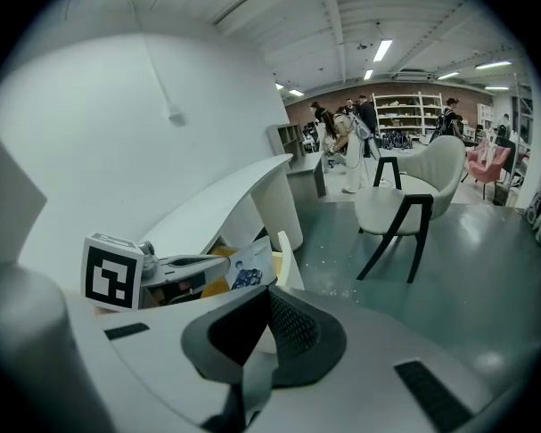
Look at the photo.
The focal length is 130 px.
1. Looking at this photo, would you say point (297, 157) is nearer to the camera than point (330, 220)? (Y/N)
N
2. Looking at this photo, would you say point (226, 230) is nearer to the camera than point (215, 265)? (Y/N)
N
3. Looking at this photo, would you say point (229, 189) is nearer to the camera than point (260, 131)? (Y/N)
Y
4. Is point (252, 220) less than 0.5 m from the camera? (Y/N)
N
